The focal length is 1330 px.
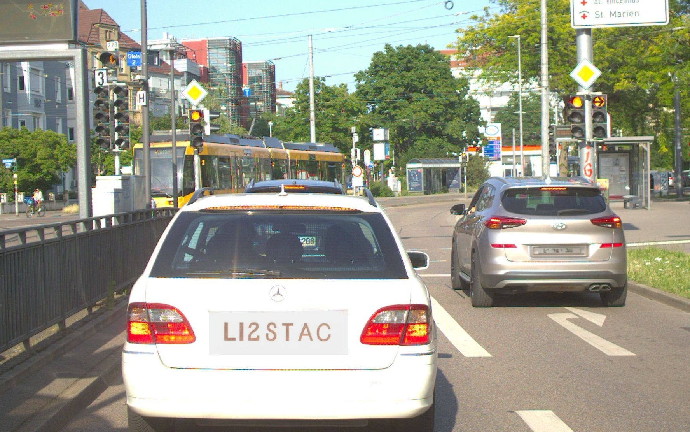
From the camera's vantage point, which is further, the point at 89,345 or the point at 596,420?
the point at 89,345

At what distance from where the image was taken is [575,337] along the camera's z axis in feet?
44.4

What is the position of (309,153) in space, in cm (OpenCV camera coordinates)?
(-171, -296, 6372)

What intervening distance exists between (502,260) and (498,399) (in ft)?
20.7

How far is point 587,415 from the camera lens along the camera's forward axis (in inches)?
352

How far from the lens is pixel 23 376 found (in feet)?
30.2

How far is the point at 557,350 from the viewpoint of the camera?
12437mm

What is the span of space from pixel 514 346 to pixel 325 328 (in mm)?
6276

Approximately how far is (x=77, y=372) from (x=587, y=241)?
25.1 feet

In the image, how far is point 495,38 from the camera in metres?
75.7

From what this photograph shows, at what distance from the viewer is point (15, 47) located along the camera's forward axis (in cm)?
1383

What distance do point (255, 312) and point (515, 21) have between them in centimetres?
6868

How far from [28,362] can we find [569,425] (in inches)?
158

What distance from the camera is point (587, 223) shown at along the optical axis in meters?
15.8

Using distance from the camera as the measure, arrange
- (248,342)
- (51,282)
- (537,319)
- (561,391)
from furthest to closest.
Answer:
1. (537,319)
2. (51,282)
3. (561,391)
4. (248,342)

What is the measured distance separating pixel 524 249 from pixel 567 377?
5.19m

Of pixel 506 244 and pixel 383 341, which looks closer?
pixel 383 341

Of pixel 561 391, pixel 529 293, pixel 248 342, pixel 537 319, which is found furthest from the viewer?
pixel 529 293

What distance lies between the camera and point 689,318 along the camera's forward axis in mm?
15407

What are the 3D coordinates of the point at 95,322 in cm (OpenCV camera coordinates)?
(-235, 100, 1254)

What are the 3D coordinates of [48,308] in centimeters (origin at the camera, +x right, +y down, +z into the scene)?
(-243, 75, 1090)

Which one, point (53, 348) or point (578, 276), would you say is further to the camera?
point (578, 276)

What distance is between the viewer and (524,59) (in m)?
74.2
